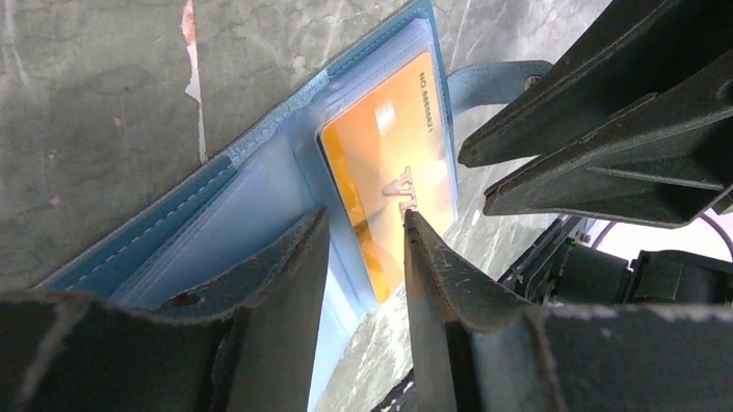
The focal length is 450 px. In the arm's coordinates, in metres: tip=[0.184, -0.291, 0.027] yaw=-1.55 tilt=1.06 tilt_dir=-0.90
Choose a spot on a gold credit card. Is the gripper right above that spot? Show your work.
Gold credit card: at (383, 138)
Going straight down, the gripper lands at: (358, 215)
Gap right in the picture ≈ 0.011 m
Gap up in the picture ≈ 0.025 m
Picture right, in the arm's axes = (cos(yaw), sin(yaw)) = (cos(-1.55), sin(-1.55)) = (0.021, -1.000)
Picture up, in the arm's axes = (-sin(yaw), cos(yaw)) = (1.000, 0.021)
Move = gap right * picture right + gap up * picture up = 0.011 * (0.021, -1.000) + 0.025 * (1.000, 0.021) = (0.025, -0.010) m
Target = tip + move = (0.184, -0.291) + (0.025, -0.010) = (0.209, -0.301) m
Distance to move = sqrt(0.025^2 + (-0.010)^2) = 0.027 m
Lined up (within 0.02 m)? 0.027 >= 0.02, so no
